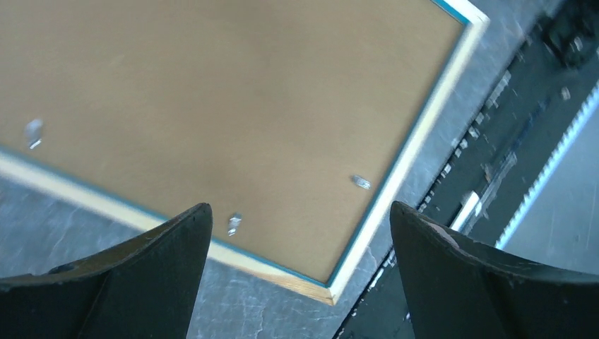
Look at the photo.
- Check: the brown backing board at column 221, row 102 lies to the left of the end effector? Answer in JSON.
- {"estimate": true}
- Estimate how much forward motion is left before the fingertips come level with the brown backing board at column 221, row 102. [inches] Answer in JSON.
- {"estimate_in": 5.6}
